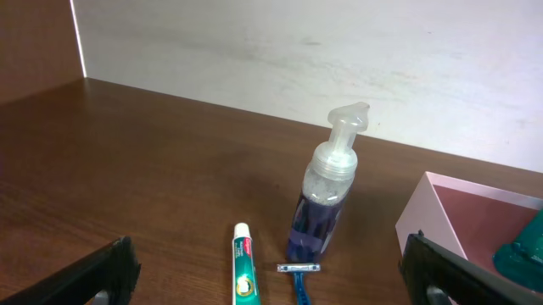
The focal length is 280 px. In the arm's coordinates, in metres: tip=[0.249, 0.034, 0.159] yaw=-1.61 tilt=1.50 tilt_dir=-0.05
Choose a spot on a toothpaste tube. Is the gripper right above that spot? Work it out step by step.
Toothpaste tube: pixel (243, 253)
Where the gripper would land: below the picture
Error right in the picture ≈ -0.004 m
Error up in the picture ≈ 0.121 m
Picture right, in the arm's axes = (cos(yaw), sin(yaw)) = (cos(-1.61), sin(-1.61)) = (-0.039, -0.999)
Picture up, in the arm's axes = (-sin(yaw), cos(yaw)) = (0.999, -0.039)
Move = error right × picture right + error up × picture up = -0.004 × (-0.039, -0.999) + 0.121 × (0.999, -0.039) = (0.121, -0.001) m
New position = tip + move = (0.249, 0.034) + (0.121, -0.001) = (0.370, 0.033) m
Distance to move = √(0.121² + (-0.001)²) = 0.121 m
Lined up (within 0.02 m)? 0.121 ≥ 0.02, so no
